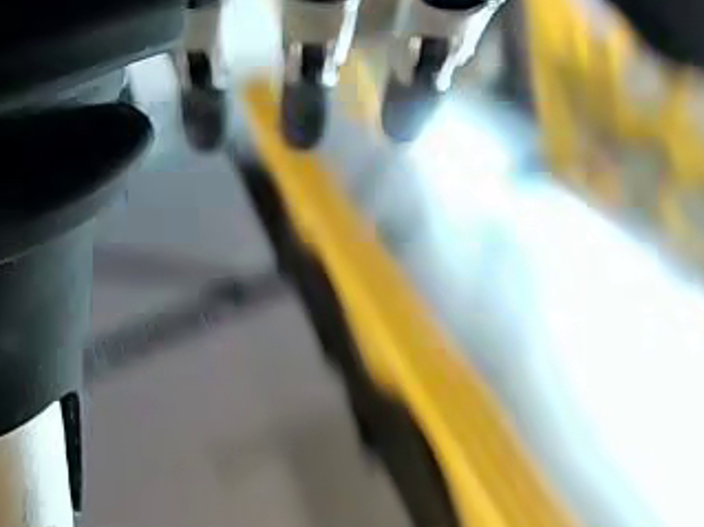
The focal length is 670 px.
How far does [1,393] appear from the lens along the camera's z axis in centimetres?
7.3

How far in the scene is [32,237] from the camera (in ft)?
0.20

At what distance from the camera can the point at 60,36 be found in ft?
0.17

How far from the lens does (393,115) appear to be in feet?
0.67

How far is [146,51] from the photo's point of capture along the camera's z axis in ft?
0.21

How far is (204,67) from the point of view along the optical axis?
17.6 cm
